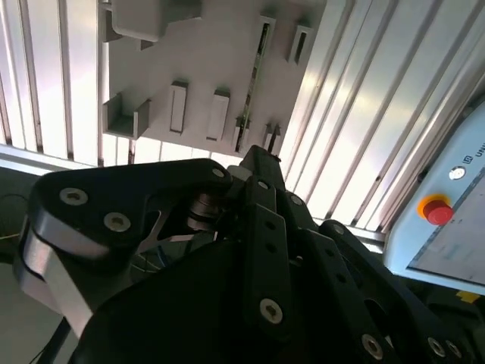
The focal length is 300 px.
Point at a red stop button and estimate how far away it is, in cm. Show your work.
Location: (436, 211)
Edges: (438, 200), (438, 224)
Size in pixels = 224 - 200 = 24 px
True size ≈ 2.9 cm
Depth = focal length × true size / size in pixels = 300 × 2.9 / 24 = 36.2 cm
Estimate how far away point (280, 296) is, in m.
0.07
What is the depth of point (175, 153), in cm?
38.2
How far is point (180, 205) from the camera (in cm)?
11.0
